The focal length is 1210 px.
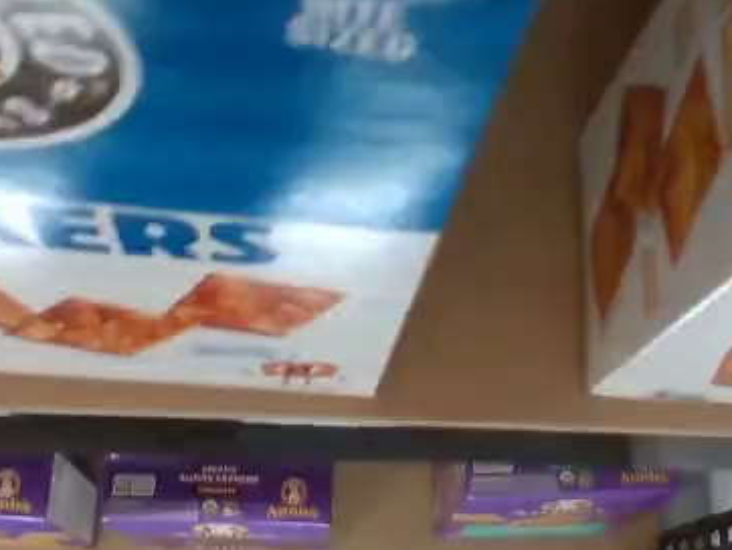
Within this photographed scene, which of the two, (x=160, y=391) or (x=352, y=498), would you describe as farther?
(x=352, y=498)

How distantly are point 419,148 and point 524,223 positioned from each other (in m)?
0.178

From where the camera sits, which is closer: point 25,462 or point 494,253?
point 494,253

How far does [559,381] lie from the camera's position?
0.318m

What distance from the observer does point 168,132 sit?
0.159 m

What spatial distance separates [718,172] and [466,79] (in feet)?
0.321

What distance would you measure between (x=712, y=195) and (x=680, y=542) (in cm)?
75.3

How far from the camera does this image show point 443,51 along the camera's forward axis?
0.431ft

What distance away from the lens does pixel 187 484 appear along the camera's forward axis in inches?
29.73

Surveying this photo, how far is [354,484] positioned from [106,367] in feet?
2.281

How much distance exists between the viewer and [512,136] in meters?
0.338

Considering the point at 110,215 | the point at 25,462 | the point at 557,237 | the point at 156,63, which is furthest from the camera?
the point at 25,462

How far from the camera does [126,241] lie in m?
0.200

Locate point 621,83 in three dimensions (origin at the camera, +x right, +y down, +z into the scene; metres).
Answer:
(0.062, -0.046, 0.292)

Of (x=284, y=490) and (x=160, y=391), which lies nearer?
(x=160, y=391)

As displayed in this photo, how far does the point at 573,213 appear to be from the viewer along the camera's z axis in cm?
33.2

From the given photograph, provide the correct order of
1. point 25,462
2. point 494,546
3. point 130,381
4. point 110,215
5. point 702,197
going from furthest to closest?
point 494,546
point 25,462
point 130,381
point 702,197
point 110,215

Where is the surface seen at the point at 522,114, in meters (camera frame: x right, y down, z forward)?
(0.044, -0.045, 0.340)

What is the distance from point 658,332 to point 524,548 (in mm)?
741

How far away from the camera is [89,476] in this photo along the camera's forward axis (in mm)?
911

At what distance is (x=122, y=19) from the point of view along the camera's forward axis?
0.134m

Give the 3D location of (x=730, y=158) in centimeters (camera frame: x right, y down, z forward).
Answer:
(6.5, -2.1, 21.4)

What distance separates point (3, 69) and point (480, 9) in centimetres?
6.0
